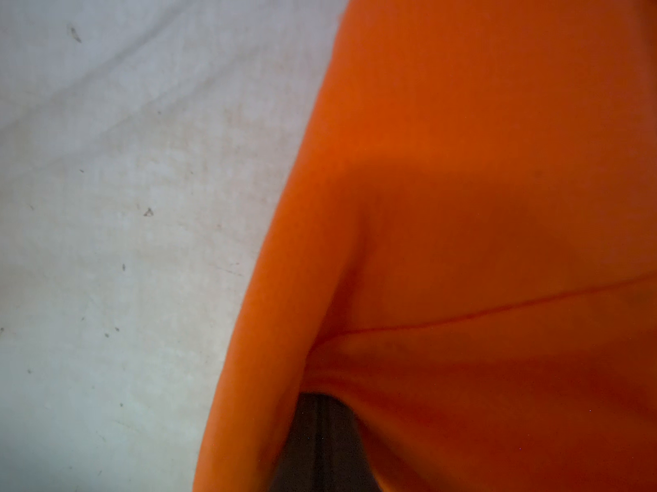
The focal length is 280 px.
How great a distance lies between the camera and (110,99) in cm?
9.5

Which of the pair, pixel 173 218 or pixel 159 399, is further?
pixel 159 399

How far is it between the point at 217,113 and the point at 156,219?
0.044 metres

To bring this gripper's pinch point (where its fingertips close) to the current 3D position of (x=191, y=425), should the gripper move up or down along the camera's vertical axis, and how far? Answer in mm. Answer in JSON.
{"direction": "down", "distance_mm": 23}

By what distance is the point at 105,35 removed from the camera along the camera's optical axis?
90 mm

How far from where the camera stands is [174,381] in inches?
4.54

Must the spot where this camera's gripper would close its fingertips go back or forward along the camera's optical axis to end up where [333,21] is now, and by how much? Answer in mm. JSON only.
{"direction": "back", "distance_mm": 21}

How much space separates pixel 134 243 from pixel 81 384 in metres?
0.079

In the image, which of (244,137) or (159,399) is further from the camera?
(159,399)

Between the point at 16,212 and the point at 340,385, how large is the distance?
0.153 m

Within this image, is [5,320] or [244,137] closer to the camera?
[244,137]

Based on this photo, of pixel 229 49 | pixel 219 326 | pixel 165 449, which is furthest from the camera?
pixel 165 449

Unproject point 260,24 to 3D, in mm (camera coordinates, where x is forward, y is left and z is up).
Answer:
(79, 20, 61)

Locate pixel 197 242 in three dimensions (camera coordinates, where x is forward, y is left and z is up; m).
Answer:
(0.099, 0.048, 0.001)

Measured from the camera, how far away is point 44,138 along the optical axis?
0.344ft

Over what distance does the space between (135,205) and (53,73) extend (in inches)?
2.12

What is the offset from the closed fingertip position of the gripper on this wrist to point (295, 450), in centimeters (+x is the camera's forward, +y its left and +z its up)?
(-2.9, 0.6, 0.3)

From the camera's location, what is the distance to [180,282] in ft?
0.343

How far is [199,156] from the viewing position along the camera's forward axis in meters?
0.092

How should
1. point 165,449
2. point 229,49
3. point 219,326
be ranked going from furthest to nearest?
point 165,449, point 219,326, point 229,49

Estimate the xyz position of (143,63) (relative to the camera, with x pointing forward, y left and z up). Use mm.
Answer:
(89, 62, 57)

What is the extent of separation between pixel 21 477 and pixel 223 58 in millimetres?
245

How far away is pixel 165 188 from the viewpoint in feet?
0.320

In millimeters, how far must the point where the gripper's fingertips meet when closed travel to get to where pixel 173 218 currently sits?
80

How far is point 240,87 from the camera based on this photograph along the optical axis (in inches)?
3.31

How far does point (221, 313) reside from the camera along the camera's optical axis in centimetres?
10.3

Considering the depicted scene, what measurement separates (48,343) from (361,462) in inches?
6.13
